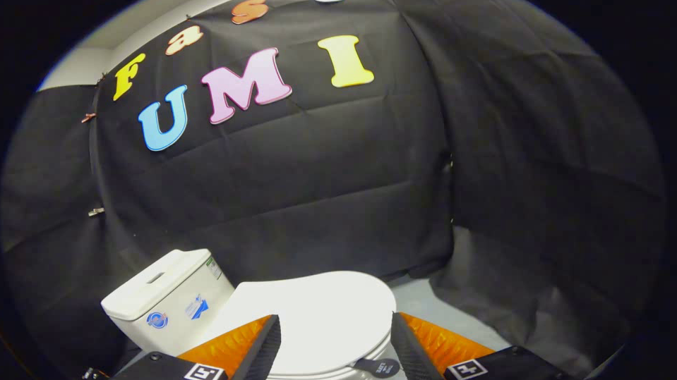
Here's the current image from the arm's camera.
### What is the depth value of the spot at (445, 79)? Use inches. Answer in a sentence.
From the viewpoint of this photo, the spot at (445, 79) is 28.7 inches away.

### How far back from the lens is the spot at (306, 230)? Use inches. Answer in a sentence.
Measured from the camera, the spot at (306, 230) is 38.8 inches away.

### what depth is the spot at (479, 285) at
Use inches. Answer in a sentence.
The camera sees the spot at (479, 285) at a depth of 34.3 inches.

### Can you tell me which is farther away, the spot at (419, 176) or the spot at (492, 109)? Answer in a sentence.
Ranking the spot at (419, 176) and the spot at (492, 109) by depth, the farther comes out as the spot at (419, 176).

### how far away is the spot at (226, 61) from the camera in this shot
Use inches. Answer in a sentence.
From where the picture was taken, the spot at (226, 61) is about 31.2 inches away.

### For this image, determine the depth of the spot at (236, 188). Use inches. Answer in a sentence.
The camera sees the spot at (236, 188) at a depth of 36.8 inches.

